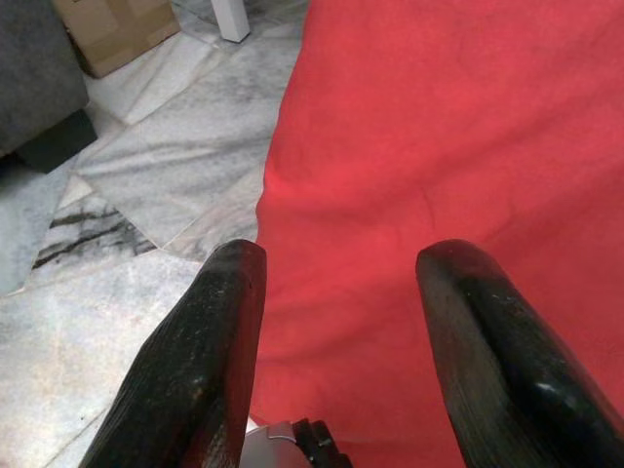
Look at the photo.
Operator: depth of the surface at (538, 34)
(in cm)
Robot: 18 centimeters
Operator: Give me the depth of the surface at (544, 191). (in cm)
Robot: 19 centimeters
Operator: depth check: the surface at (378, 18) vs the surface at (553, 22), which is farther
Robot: the surface at (378, 18)
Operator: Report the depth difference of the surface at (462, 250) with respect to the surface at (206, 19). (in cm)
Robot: -85 centimeters
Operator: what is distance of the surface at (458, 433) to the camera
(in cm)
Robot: 8 centimeters
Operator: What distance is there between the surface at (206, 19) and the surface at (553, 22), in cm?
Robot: 95 centimeters
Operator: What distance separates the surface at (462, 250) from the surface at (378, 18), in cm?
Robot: 18 centimeters
